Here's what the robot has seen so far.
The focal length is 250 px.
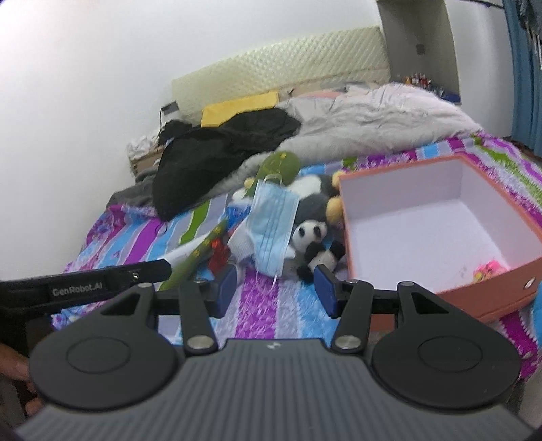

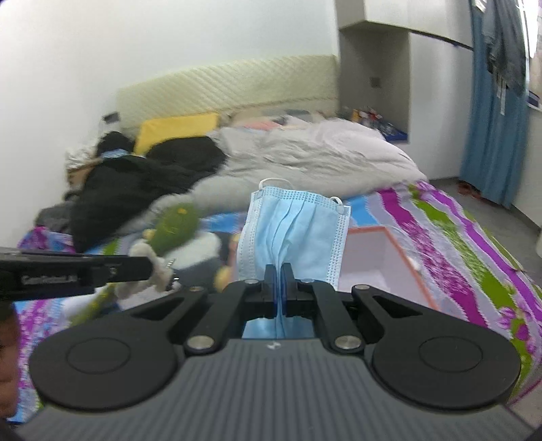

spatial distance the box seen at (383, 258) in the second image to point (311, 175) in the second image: 16.0 inches
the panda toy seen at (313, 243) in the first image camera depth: 17.3 inches
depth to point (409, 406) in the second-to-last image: 1.3 inches
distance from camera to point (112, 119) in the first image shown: 64.3 inches
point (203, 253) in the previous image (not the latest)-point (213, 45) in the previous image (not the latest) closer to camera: point (203, 253) in the previous image (not the latest)
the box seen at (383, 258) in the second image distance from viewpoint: 19.2 inches
